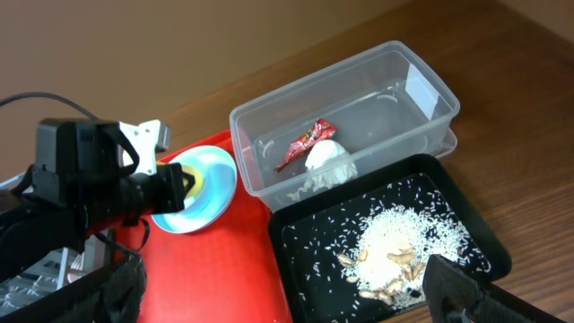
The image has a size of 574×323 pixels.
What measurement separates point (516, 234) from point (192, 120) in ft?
2.071

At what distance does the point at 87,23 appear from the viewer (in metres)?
0.538

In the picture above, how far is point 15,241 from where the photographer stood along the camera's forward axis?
23.8 cm

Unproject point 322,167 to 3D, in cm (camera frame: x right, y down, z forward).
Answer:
(5.2, 0.9, 40.1)

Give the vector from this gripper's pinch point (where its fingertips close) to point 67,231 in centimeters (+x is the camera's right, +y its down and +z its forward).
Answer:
(-20.5, 3.3, 17.8)

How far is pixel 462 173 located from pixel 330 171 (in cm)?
20.4

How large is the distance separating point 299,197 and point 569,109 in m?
0.432

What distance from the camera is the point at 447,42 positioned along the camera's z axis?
0.583m

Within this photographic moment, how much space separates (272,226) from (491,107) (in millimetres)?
409

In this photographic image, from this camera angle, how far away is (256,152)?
55.3 cm

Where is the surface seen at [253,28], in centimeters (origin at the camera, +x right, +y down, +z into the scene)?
(-6.7, -28.8, 63.2)

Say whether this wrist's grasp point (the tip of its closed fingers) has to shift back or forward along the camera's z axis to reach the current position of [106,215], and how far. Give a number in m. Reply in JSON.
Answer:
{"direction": "forward", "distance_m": 0.214}

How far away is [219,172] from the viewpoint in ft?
1.846

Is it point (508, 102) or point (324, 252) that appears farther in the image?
point (508, 102)

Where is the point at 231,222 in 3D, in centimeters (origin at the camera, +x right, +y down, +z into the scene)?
(-9.1, 10.6, 50.5)

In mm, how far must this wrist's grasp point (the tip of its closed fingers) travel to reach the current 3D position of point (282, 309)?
355

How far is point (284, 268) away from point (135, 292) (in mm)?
351

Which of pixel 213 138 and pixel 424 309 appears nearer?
pixel 424 309

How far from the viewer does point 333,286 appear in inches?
15.81

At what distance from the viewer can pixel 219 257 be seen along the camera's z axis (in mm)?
475

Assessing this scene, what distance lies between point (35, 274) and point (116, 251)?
0.120 meters

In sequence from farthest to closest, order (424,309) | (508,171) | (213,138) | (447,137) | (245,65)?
(245,65)
(213,138)
(447,137)
(508,171)
(424,309)

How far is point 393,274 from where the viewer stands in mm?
387

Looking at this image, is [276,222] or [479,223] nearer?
[479,223]

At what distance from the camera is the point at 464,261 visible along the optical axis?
1.220ft

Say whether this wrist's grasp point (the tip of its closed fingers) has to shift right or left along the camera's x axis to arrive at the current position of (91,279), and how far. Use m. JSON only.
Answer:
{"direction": "left", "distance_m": 0.048}

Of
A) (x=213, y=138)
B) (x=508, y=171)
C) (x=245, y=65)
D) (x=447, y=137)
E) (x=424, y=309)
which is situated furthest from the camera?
(x=245, y=65)
